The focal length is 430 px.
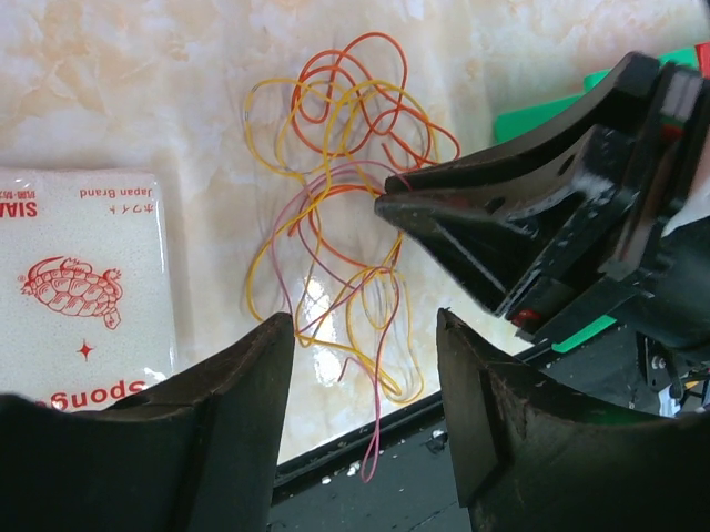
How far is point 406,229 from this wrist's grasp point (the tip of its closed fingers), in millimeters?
76

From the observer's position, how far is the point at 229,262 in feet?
0.711

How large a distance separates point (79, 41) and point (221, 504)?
0.634ft

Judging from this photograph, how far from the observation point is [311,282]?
0.241 meters

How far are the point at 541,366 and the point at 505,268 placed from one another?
0.204 m

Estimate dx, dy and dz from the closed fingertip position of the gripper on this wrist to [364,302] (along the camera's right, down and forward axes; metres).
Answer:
(0.001, 0.002, 0.110)

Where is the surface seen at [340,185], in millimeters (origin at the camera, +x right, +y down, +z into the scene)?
(-12, -46, 244)

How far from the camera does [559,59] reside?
32.9cm

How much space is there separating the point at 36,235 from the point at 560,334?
19.8 centimetres

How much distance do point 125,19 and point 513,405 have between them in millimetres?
215

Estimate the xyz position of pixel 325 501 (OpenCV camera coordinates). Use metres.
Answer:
(-0.021, 0.139, 0.255)

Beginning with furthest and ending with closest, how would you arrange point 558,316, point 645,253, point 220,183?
1. point 220,183
2. point 558,316
3. point 645,253

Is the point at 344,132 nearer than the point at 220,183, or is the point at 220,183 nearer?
the point at 220,183

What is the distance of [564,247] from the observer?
0.138 metres

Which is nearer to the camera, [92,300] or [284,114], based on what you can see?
[92,300]

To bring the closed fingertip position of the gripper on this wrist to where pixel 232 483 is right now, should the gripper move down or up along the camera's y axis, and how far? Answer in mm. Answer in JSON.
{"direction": "down", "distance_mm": 23}

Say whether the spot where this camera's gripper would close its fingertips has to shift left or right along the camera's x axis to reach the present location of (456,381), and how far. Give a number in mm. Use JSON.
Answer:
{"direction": "right", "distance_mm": 25}

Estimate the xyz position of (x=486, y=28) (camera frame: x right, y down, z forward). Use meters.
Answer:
(0.085, -0.161, 0.290)

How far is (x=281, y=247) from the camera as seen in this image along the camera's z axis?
23.0 cm

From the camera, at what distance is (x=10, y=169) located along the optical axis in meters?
0.150

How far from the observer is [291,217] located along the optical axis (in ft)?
0.759

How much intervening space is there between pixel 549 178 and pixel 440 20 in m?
0.186

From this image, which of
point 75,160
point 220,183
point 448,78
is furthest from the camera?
point 448,78

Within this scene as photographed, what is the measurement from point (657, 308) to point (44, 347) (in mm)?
215

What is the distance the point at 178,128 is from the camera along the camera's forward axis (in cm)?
20.0

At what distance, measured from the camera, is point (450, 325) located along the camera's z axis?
0.128 meters

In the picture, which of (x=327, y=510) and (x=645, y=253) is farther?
(x=327, y=510)
